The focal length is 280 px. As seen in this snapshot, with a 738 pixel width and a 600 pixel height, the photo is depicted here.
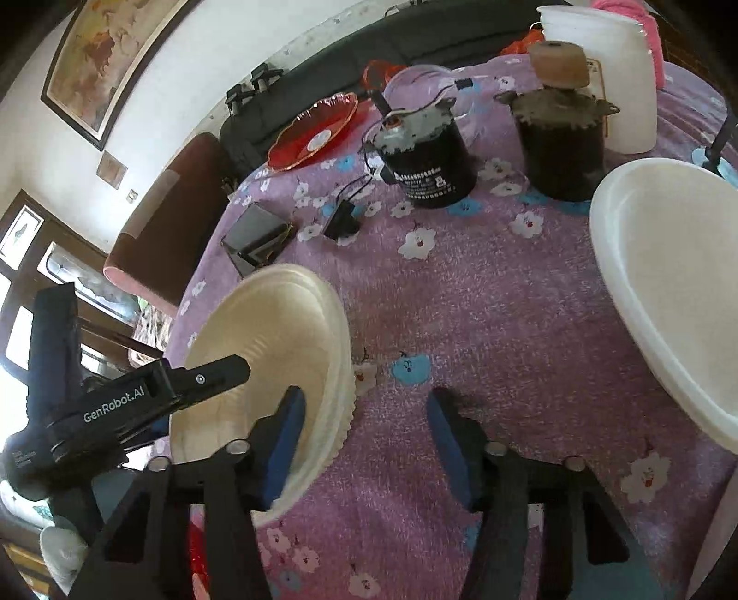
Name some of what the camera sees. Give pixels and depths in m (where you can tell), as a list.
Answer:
- small black adapter (344,221): 0.211 m
- white container (609,74)
- white bowl (660,285)

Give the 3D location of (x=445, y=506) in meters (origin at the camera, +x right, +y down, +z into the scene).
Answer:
(0.036, 0.083, 0.102)

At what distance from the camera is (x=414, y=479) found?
0.377 feet

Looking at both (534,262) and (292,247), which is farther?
(292,247)

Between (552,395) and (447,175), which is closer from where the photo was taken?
(552,395)

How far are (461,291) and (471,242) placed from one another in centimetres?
3.3

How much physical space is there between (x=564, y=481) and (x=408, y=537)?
0.083 meters

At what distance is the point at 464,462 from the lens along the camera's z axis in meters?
0.067

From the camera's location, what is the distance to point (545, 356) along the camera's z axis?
0.351 ft

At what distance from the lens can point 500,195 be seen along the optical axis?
15.5 centimetres

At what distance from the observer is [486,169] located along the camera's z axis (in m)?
0.170

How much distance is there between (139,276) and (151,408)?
1187 millimetres

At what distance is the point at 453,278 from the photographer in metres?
0.150

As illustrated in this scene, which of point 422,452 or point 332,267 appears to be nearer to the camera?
point 422,452

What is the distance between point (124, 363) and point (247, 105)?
8.355 feet

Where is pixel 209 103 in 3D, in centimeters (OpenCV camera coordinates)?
(-87.8, -121.5, 106.9)

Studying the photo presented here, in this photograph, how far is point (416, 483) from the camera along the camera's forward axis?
0.372 feet

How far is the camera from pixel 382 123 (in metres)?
0.154
